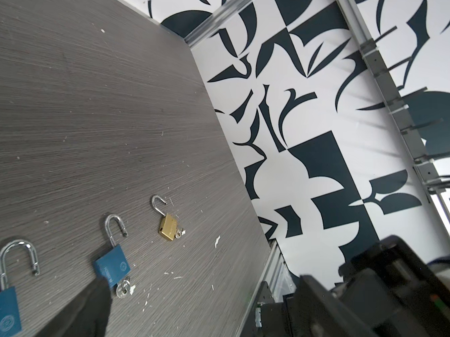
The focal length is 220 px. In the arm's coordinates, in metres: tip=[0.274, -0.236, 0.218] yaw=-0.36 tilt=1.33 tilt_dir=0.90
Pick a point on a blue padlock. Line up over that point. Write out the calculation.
Blue padlock: pixel (111, 264)
Going straight down, the gripper lands at: (14, 334)
Offset right in the picture ~ 0.071 m
Offset up in the picture ~ 0.067 m
Picture right, in the arm's axes = (cos(yaw), sin(yaw)) = (cos(-0.36), sin(-0.36)) = (0.936, -0.352)
Picture up, in the arm's axes = (-sin(yaw), cos(yaw)) = (0.352, 0.936)
Move = offset right * picture right + offset up * picture up = 0.071 * (0.936, -0.352) + 0.067 * (0.352, 0.936) = (0.090, 0.038) m
Target = tip + move = (0.274, -0.236) + (0.090, 0.038) = (0.364, -0.198) m
Distance to move = sqrt(0.090**2 + 0.038**2) = 0.098 m
Lined up before moving (within 0.02 m)? 0.098 >= 0.02, so no
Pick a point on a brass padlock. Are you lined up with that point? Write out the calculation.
Brass padlock: pixel (170, 231)
Going straight down, the gripper lands at: (14, 334)
Offset right in the picture ~ 0.165 m
Offset up in the picture ~ 0.142 m
Picture right, in the arm's axes = (cos(yaw), sin(yaw)) = (cos(-0.36), sin(-0.36)) = (0.936, -0.352)
Picture up, in the arm's axes = (-sin(yaw), cos(yaw)) = (0.352, 0.936)
Move = offset right * picture right + offset up * picture up = 0.165 * (0.936, -0.352) + 0.142 * (0.352, 0.936) = (0.204, 0.075) m
Target = tip + move = (0.274, -0.236) + (0.204, 0.075) = (0.478, -0.161) m
Distance to move = sqrt(0.204**2 + 0.075**2) = 0.217 m
Lined up (within 0.02 m)? 0.217 >= 0.02, so no
